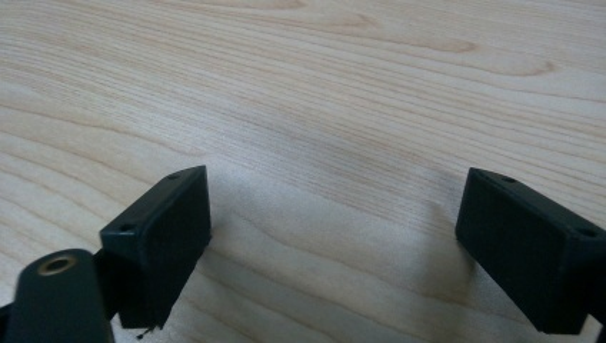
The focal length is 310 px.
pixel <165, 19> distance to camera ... 14.9 cm
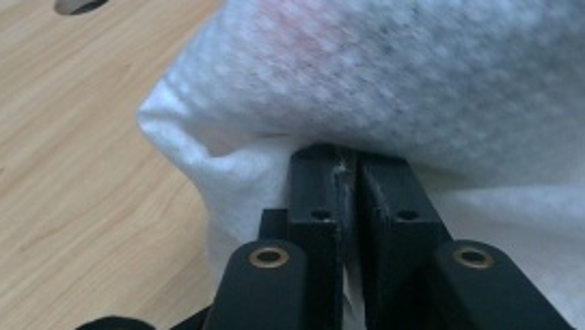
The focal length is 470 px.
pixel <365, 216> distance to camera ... 8.8 cm
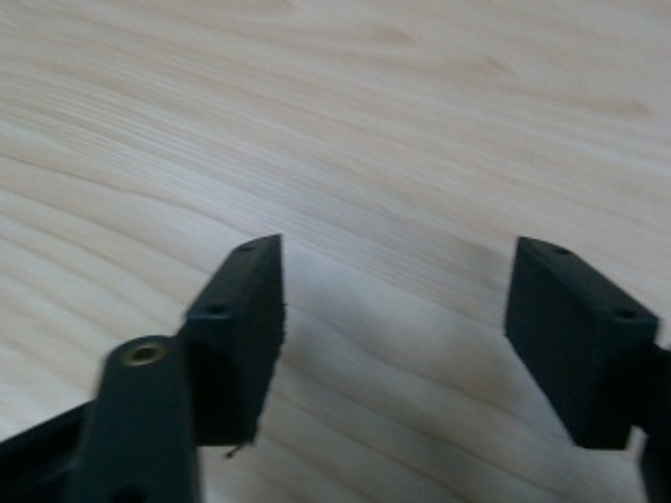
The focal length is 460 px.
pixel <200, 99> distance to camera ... 15.3 cm
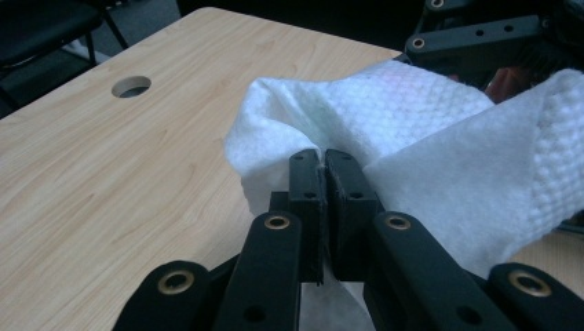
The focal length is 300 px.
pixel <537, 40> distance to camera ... 11.9 cm
